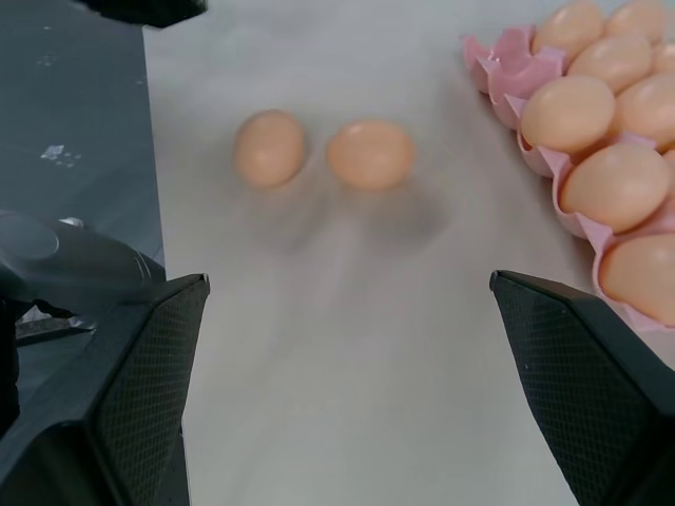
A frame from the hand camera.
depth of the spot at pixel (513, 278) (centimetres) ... 9.4
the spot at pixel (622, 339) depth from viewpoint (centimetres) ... 6.5
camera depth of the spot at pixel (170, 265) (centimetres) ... 22.6
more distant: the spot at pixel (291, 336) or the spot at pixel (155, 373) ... spot at pixel (291, 336)
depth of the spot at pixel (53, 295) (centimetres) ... 37.8
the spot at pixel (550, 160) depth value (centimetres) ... 22.0
